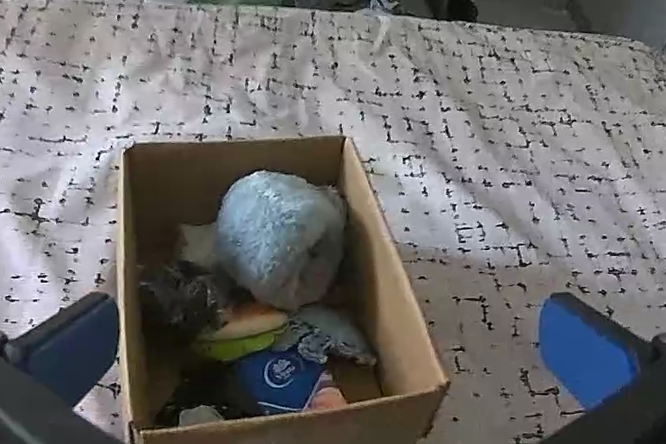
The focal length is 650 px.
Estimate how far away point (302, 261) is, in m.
0.397
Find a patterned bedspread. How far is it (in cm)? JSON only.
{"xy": [534, 166], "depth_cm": 62.8}
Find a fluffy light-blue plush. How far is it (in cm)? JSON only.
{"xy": [280, 229], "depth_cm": 38.5}
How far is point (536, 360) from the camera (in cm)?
44.9
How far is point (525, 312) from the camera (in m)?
0.477
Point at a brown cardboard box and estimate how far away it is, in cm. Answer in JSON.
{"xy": [170, 182], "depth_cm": 43.5}
